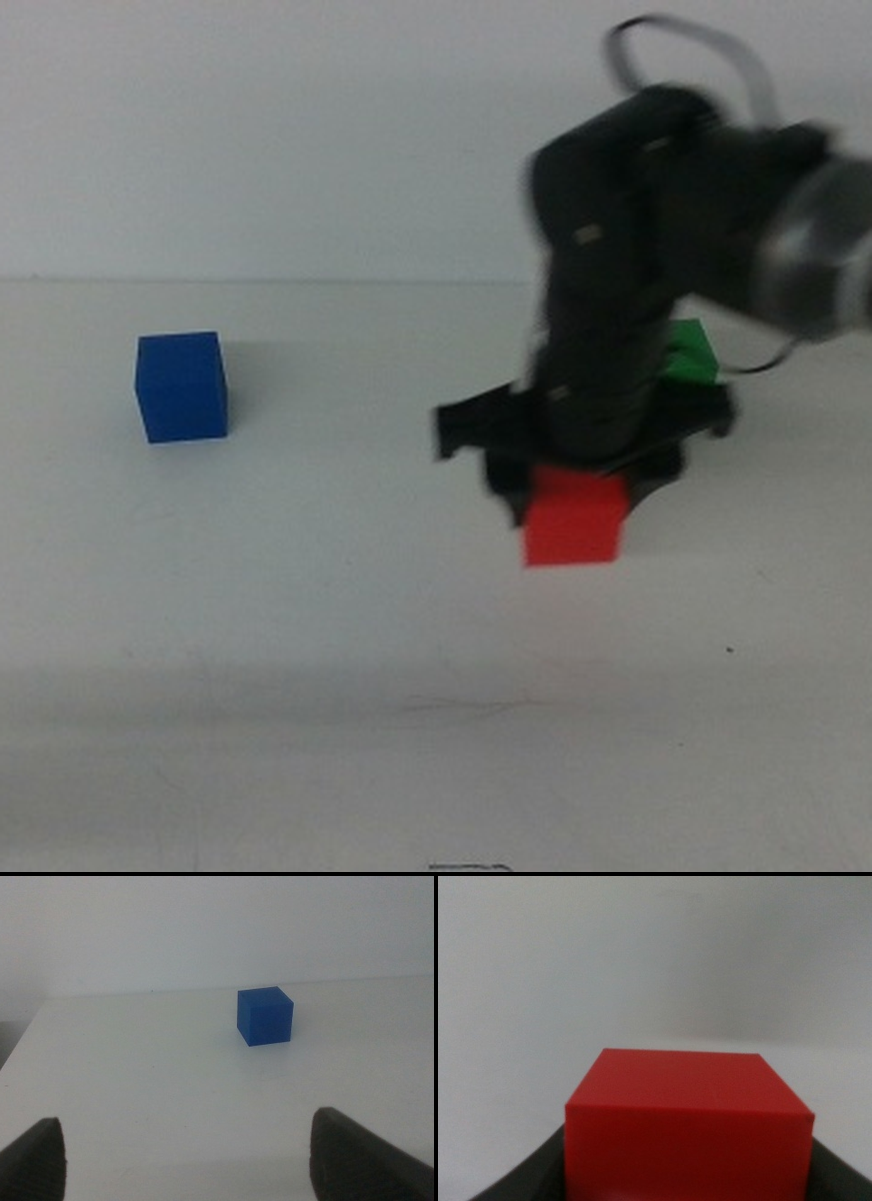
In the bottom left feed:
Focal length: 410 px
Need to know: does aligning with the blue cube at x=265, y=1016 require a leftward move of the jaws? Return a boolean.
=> False
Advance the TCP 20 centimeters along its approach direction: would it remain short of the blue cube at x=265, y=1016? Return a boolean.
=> True
